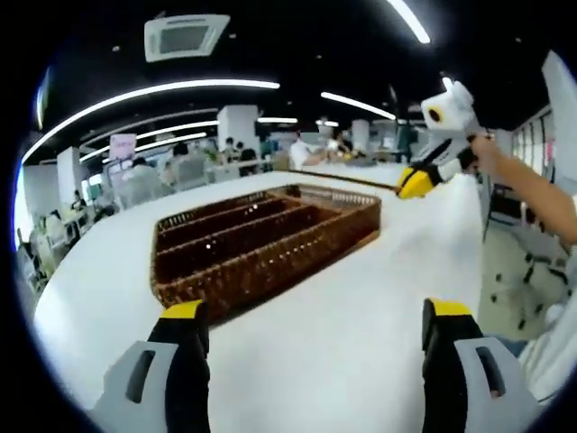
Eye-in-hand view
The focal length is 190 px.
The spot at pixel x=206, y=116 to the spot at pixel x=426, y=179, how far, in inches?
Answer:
~201.4 in
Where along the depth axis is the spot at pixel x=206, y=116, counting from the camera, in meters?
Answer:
~3.752 m
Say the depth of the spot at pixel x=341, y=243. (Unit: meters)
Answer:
~0.251 m
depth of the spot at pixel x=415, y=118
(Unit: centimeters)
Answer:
~364.3 cm
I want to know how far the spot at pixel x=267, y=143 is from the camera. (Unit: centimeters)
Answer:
~354.9 cm
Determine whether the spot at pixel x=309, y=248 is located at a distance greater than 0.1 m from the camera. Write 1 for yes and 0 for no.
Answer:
1
